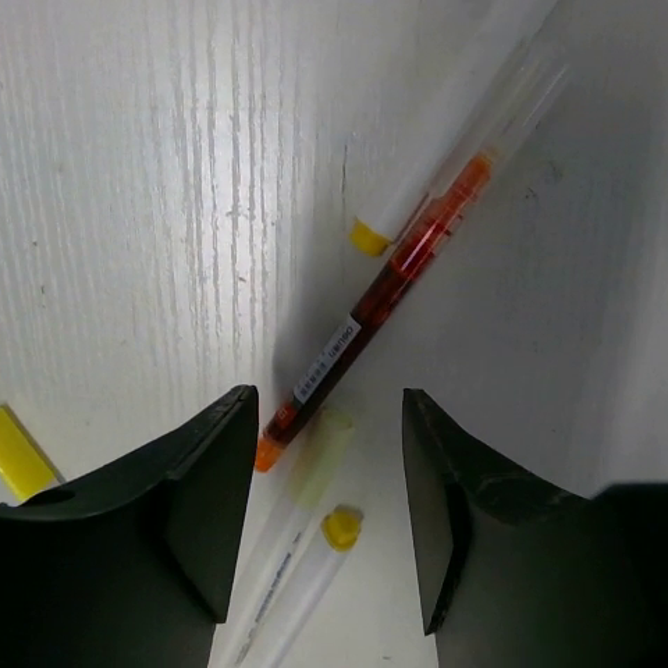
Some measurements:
What's the grasp width for the yellow cap located at (340,528)? [mm] Answer in JSON. -> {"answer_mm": 13}
Which of the yellow cap located at (340,528) and the red-ended pen located at (517,107) is the camera farther from? Answer in JSON. -> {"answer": "yellow cap"}
What's the distance between the red-ended pen located at (517,107) and the yellow cap located at (340,528)? [mm] Answer in JSON. -> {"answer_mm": 137}
